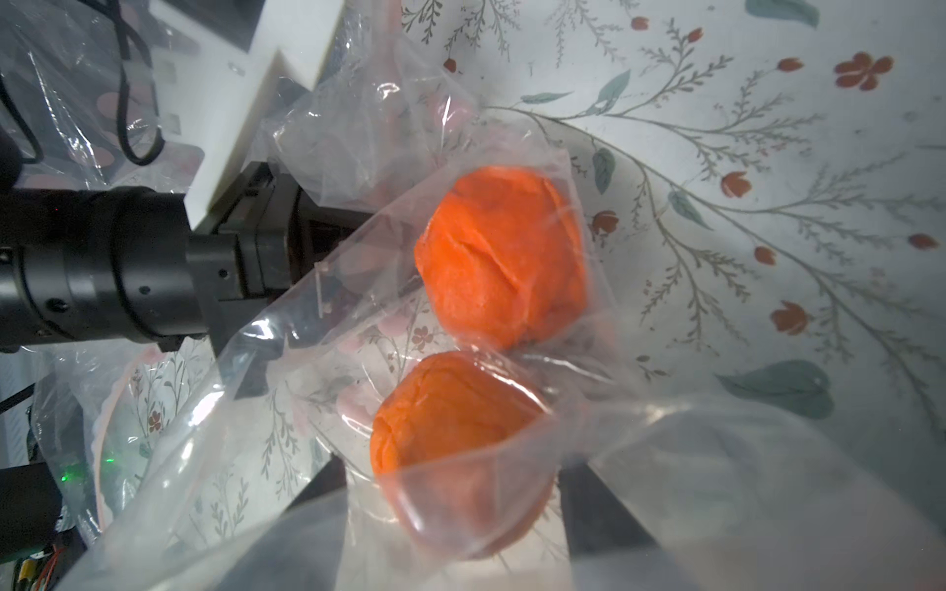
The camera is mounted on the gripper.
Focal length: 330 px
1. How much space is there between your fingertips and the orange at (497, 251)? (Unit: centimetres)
The orange at (497, 251) is located 6.8 centimeters from the end effector's fingertips.
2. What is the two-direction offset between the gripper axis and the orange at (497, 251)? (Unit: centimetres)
The in-plane displacement from the gripper axis to the orange at (497, 251) amounts to 1.3 centimeters to the right and 4.7 centimeters up.
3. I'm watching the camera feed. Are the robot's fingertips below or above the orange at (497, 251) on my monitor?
In the picture, the robot's fingertips are below the orange at (497, 251).
